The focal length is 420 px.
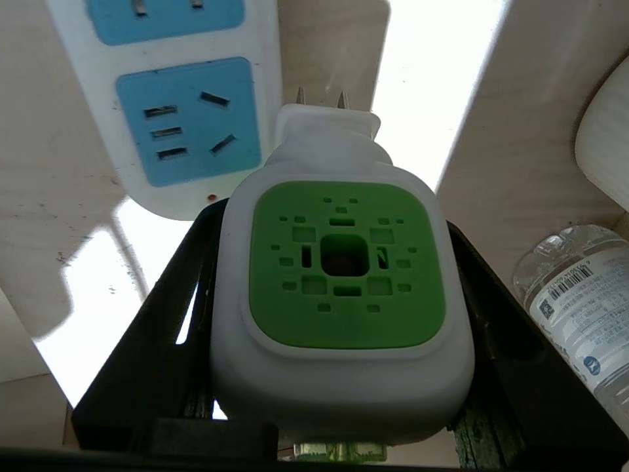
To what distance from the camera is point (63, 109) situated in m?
0.138

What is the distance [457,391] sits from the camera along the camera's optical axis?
0.074 m

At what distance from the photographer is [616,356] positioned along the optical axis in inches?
8.68

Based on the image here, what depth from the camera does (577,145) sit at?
0.669 feet

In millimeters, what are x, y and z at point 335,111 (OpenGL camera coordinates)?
(5, 33, -115)

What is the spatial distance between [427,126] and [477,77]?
0.084 feet

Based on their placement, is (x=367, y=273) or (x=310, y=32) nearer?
(x=367, y=273)

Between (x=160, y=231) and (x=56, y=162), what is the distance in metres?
0.050

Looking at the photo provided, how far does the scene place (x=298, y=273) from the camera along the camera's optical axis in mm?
78

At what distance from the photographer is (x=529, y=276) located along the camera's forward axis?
0.271m

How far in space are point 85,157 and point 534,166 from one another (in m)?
0.203

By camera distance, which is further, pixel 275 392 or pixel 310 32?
pixel 310 32

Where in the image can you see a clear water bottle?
[623, 327]

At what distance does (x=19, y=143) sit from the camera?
14.1cm

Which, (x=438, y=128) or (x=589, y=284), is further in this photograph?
(x=589, y=284)

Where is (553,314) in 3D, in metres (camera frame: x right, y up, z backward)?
(0.138, -0.046, -0.251)

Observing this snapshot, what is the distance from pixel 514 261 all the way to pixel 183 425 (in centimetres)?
25.9

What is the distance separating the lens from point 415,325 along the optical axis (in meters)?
0.075
